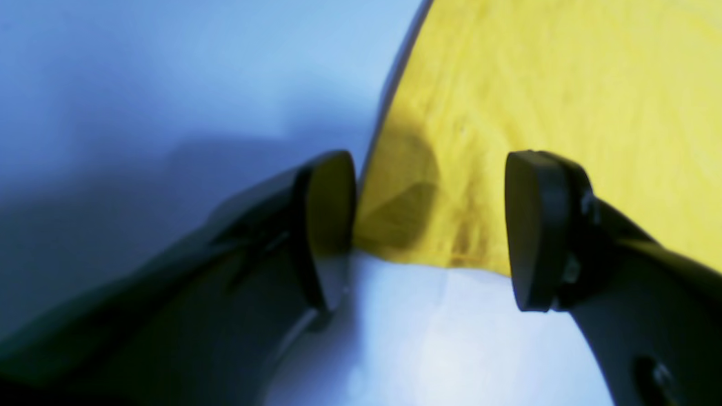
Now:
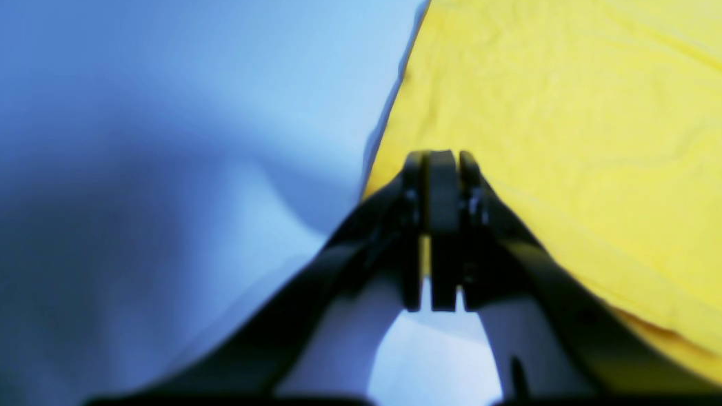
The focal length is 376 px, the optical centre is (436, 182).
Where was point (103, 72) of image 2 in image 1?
out of view
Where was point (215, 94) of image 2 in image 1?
out of view
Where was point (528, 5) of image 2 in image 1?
out of view
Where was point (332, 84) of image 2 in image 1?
out of view
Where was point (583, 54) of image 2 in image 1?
out of view
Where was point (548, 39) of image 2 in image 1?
out of view
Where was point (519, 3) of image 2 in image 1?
out of view
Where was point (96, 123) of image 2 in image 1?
out of view
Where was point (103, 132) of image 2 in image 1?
out of view
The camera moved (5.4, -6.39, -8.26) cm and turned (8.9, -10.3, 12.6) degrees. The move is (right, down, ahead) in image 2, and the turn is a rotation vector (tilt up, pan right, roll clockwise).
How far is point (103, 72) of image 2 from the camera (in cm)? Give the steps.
Same point in image 1: out of view, so can't triangulate
Estimated depth ≈ 21.7 cm
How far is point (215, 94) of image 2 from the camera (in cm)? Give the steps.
Same point in image 1: out of view, so can't triangulate
Estimated depth ≈ 22.8 cm
